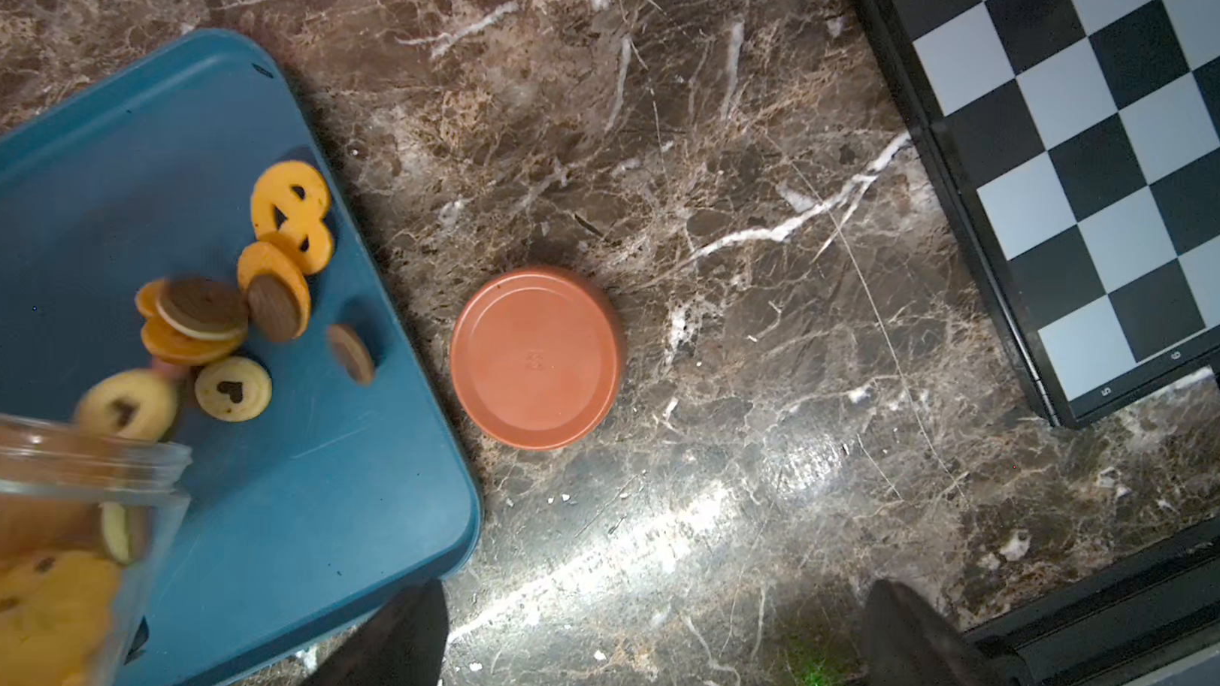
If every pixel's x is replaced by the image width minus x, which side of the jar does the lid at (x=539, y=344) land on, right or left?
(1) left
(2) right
(1)
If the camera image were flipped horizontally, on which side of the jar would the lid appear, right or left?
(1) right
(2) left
(2)
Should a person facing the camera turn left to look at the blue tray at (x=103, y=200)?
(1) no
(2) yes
(1)
